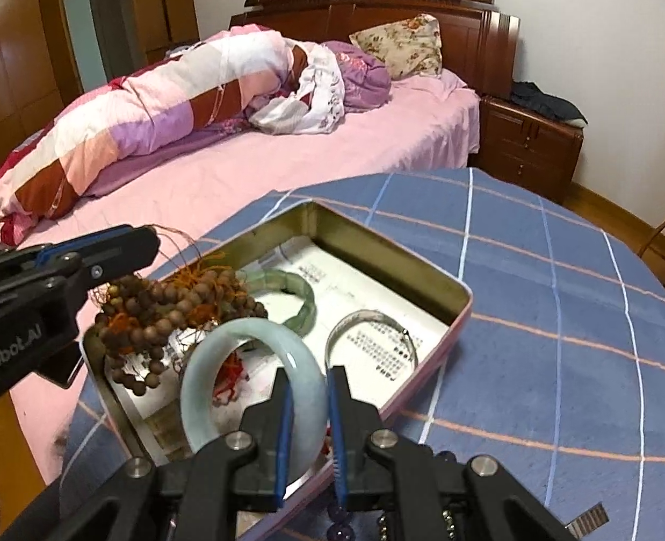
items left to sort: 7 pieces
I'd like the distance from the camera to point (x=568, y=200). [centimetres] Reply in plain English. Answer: Point (x=568, y=200) sits 152.7 centimetres from the camera.
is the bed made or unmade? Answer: the bed is unmade, with the covers bunched up on it.
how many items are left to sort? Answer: there are 7 pieces left to sort.
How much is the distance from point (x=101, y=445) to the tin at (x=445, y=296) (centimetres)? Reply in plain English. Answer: The real-world distance between point (x=101, y=445) and the tin at (x=445, y=296) is approximately 24.2 centimetres.
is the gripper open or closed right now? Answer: it's nearly closed, with just a small gap between the jaws.
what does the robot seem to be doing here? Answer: sorting jewelry with a tin
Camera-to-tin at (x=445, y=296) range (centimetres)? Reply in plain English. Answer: Seen from the camera, the tin at (x=445, y=296) lies at a depth of 20.6 centimetres.
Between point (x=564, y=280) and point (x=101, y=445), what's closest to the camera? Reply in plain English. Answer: Between point (x=101, y=445) and point (x=564, y=280), the nearer to the camera turns out to be point (x=101, y=445).
